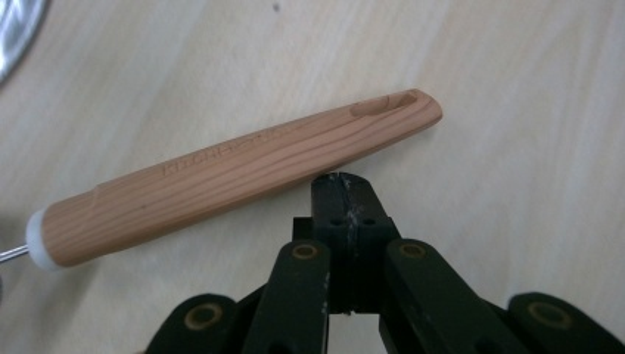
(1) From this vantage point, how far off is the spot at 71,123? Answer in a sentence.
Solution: In camera coordinates, the spot at 71,123 has a depth of 115 millimeters.
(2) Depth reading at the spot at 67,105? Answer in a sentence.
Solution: From where the picture was taken, the spot at 67,105 is about 115 millimeters away.
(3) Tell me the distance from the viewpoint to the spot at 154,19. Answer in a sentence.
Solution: The distance from the camera to the spot at 154,19 comes out to 120 millimeters.
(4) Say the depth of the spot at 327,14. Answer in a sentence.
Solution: Relative to the camera, the spot at 327,14 sits at a depth of 125 millimeters.
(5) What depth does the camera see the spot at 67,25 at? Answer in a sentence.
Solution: The range from the camera to the spot at 67,25 is 118 millimeters.
